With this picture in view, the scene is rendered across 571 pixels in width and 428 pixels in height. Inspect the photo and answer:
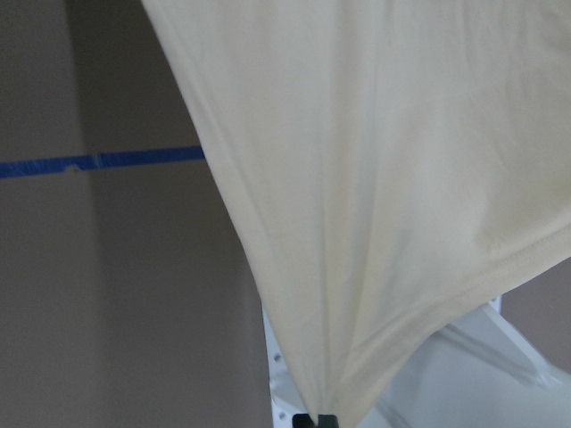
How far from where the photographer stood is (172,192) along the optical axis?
0.297m

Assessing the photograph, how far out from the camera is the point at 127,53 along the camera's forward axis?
272mm

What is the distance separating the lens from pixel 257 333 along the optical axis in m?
0.339

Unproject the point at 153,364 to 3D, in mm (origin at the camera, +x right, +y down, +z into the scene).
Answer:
(-100, 112, 314)

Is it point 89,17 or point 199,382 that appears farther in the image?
point 199,382

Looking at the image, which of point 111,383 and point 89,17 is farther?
point 111,383

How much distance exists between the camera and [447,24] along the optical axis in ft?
0.970

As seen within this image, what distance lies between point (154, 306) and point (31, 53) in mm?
185

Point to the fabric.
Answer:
(374, 178)

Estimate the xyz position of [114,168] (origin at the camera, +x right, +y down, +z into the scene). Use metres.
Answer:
(-0.117, -0.033, 0.283)

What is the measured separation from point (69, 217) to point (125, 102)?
0.086 metres

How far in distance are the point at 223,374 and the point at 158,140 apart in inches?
7.53

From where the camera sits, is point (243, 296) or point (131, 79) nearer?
point (131, 79)

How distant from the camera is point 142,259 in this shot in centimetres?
29.9

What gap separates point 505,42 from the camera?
31.1 cm

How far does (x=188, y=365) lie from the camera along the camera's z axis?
32.5 cm

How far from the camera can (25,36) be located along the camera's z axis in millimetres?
253

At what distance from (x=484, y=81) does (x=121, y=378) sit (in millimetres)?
346
